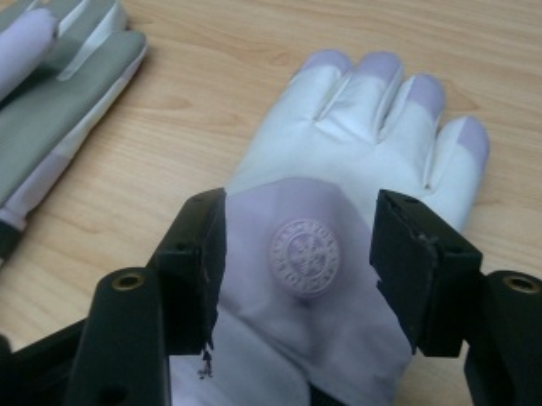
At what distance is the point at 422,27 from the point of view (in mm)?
260

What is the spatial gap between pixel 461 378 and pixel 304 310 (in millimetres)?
80

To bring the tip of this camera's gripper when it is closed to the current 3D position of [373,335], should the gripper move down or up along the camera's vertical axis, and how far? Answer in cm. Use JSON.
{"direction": "down", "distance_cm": 3.6}

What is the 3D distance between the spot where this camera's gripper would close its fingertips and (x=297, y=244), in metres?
0.028

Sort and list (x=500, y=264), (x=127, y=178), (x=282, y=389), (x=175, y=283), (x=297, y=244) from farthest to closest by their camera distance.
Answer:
(x=127, y=178) > (x=500, y=264) > (x=297, y=244) > (x=282, y=389) > (x=175, y=283)

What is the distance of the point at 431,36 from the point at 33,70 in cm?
25.0

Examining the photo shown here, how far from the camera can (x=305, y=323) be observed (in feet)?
0.427

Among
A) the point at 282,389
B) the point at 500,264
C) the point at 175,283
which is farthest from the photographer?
the point at 500,264

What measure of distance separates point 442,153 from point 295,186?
7.2cm

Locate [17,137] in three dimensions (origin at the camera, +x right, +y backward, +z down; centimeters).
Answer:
(-13.0, -18.6, -3.4)

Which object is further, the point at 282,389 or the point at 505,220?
the point at 505,220

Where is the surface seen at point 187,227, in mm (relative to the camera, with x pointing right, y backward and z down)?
(-18, -80, 5)

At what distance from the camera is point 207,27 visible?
265 mm

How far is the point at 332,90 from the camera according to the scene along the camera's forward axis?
0.614 feet

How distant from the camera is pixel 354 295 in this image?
12.5cm

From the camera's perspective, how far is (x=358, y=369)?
0.411 feet

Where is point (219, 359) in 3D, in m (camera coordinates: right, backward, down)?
(-0.017, -0.120, 0.051)

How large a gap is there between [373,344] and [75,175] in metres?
0.179

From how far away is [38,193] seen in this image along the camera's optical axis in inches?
7.34

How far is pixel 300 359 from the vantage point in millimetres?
126

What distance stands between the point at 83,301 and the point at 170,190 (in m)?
0.069

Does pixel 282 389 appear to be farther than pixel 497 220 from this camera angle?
No

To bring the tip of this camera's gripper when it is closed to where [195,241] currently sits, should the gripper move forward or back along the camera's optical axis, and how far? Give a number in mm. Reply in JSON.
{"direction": "back", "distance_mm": 39}

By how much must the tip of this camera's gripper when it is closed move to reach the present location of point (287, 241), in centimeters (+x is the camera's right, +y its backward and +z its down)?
(-0.1, -2.4, 0.8)

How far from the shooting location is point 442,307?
7.3 cm

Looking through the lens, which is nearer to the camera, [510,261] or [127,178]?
[510,261]
